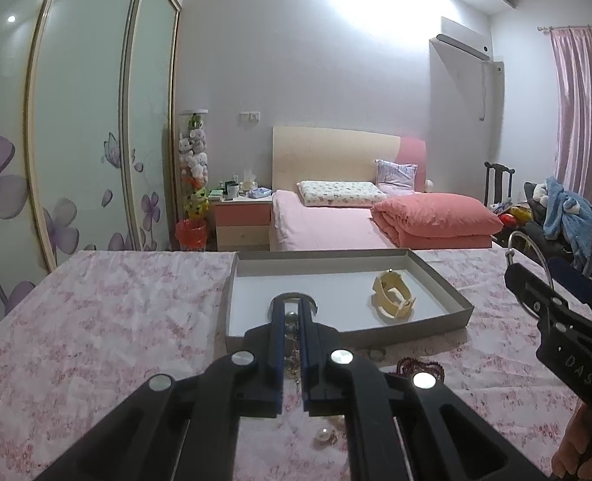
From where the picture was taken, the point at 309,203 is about 1.9 meters away.
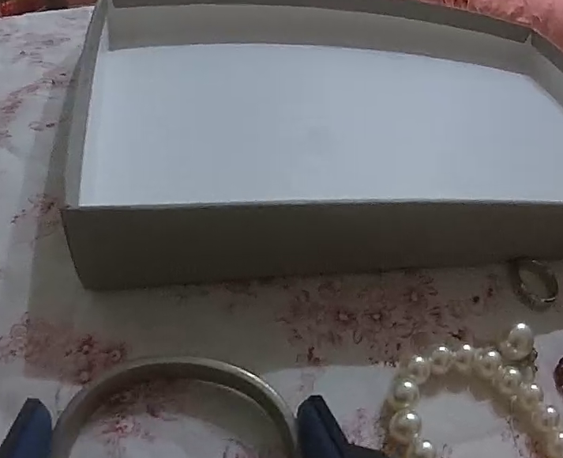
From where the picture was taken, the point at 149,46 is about 0.3 meters away.
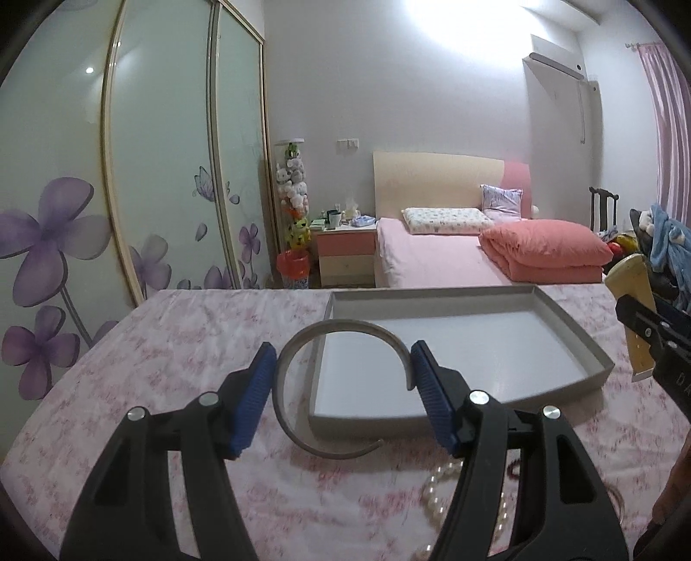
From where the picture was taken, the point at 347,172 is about 2.1 meters away.
